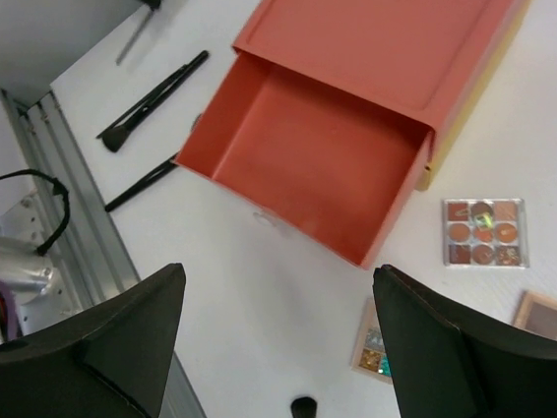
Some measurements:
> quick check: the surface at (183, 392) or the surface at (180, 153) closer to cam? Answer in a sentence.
That would be the surface at (180, 153).
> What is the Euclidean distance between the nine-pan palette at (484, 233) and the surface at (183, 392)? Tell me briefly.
About 0.354 metres apart.
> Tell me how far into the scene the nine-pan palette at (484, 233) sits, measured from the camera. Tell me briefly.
Maybe 0.362 metres.
